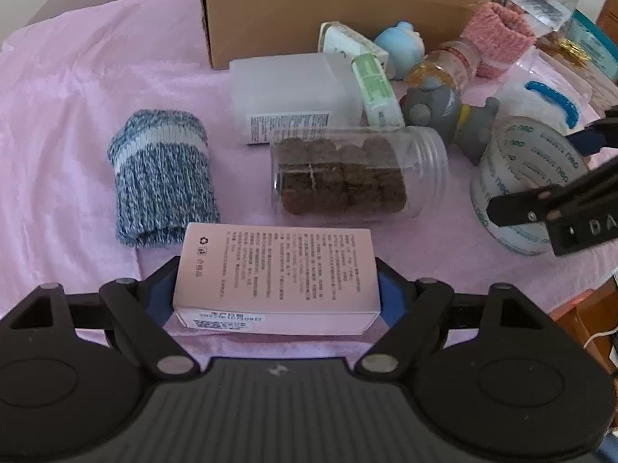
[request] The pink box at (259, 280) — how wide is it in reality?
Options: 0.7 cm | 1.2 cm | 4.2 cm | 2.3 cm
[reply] 4.2 cm
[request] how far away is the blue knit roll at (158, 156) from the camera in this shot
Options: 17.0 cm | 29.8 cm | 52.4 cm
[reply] 17.0 cm
